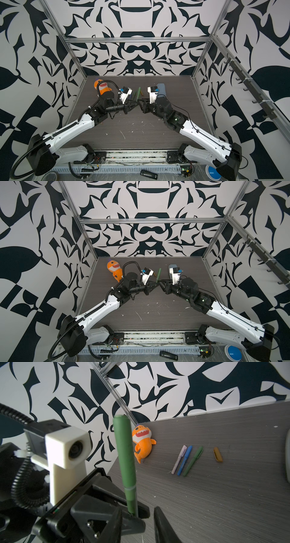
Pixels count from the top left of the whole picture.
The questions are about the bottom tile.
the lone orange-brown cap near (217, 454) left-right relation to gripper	right
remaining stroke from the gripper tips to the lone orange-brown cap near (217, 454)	10.1 in
